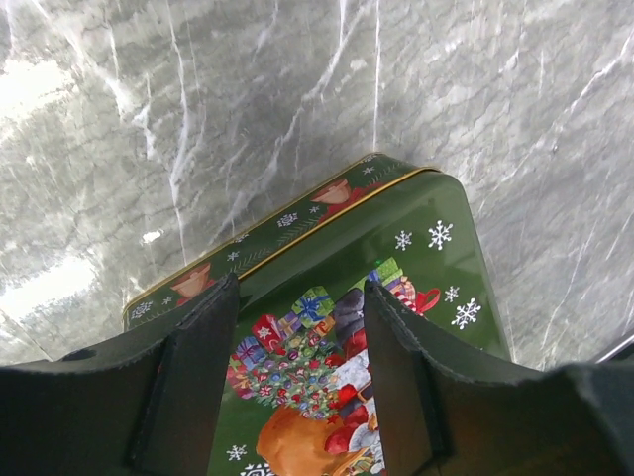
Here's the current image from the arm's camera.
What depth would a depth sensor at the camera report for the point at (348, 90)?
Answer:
I'd estimate 19.7 centimeters.
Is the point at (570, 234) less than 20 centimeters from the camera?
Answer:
nope
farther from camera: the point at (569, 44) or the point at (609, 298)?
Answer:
The more distant is the point at (609, 298).
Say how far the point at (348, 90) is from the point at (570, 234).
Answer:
I get 24.5 centimeters.
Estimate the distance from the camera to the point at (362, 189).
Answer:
Somewhere near 18.3 centimeters.
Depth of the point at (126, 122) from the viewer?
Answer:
It's roughly 16.2 centimeters from the lens.
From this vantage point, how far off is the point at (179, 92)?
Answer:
The depth is 16.6 centimeters.
